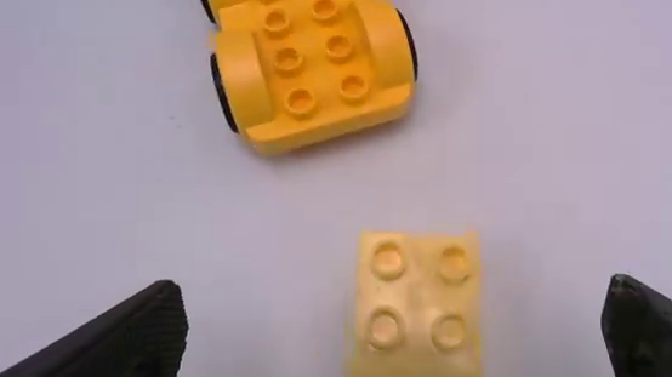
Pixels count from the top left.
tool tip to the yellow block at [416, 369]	24 millimeters
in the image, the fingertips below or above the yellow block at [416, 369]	above
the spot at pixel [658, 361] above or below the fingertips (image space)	below
